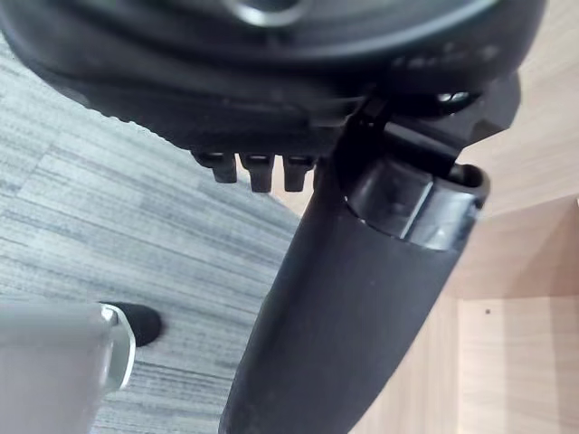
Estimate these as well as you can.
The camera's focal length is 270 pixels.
[request] distance from camera to pixel (547, 51)?
[reply] Somewhere near 216 mm.
[request] distance from camera to pixel (25, 110)?
[reply] Somewhere near 444 mm.
[request] distance from camera to pixel (291, 413)?
[reply] Somewhere near 61 mm.
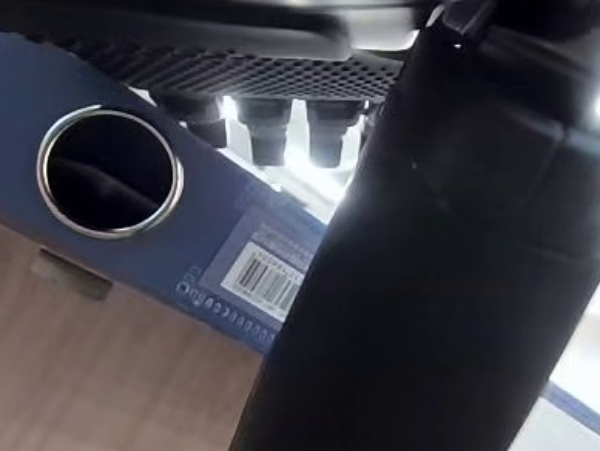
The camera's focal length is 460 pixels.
[request] distance from camera to pixel (320, 96)?
[reply] Somewhere near 96 mm.
[request] distance from camera to pixel (121, 57)?
[reply] Somewhere near 82 mm.
[request] distance from camera to pixel (270, 233)?
[reply] Somewhere near 134 mm.
